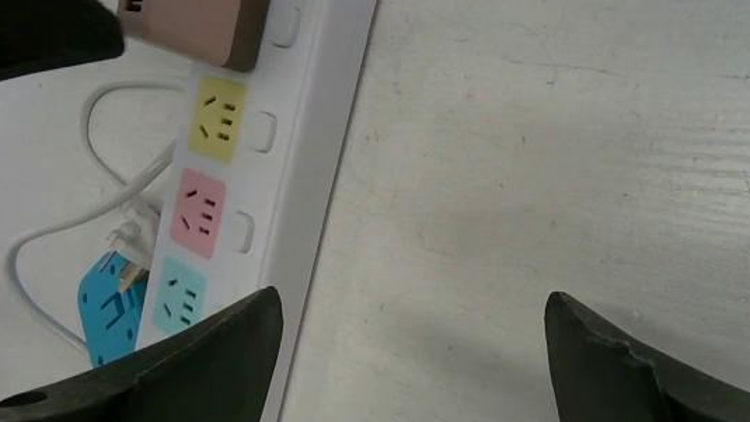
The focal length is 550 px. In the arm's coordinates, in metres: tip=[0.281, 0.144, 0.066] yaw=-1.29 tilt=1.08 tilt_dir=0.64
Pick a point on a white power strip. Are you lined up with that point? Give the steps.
White power strip: pixel (261, 138)
Where the gripper would land if lowered straight down: (499, 301)
Error right in the picture ~ -0.087 m
Error up in the picture ~ 0.064 m
Picture right, in the arm's axes = (cos(yaw), sin(yaw)) = (cos(-1.29), sin(-1.29)) = (0.277, -0.961)
Picture up, in the arm's axes = (-sin(yaw), cos(yaw)) = (0.961, 0.277)
Move = error right * picture right + error up * picture up = -0.087 * (0.277, -0.961) + 0.064 * (0.961, 0.277) = (0.037, 0.101) m
New position = tip + move = (0.281, 0.144) + (0.037, 0.101) = (0.318, 0.245) m
Distance to move = sqrt(0.037**2 + 0.101**2) = 0.108 m
Lined up (within 0.02 m)? 0.108 >= 0.02, so no
